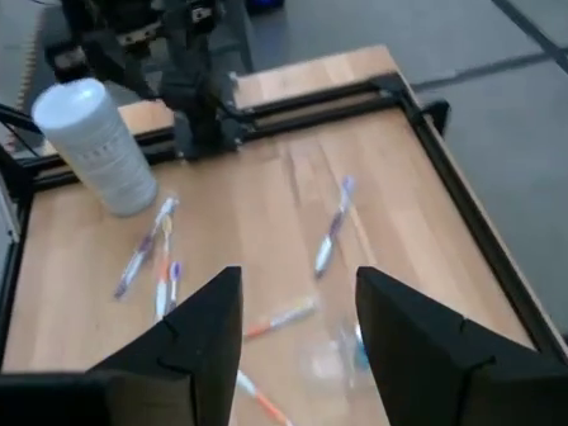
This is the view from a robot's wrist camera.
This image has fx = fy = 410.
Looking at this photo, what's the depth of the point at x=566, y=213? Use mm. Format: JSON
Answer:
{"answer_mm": 1564}
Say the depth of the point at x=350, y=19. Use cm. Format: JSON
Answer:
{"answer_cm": 241.0}
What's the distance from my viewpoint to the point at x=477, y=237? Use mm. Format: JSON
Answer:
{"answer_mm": 604}
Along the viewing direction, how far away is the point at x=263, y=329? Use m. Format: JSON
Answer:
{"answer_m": 0.563}
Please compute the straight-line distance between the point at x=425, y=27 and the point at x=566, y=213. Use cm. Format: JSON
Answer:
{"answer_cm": 128.9}
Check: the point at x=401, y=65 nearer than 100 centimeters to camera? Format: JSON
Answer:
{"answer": false}
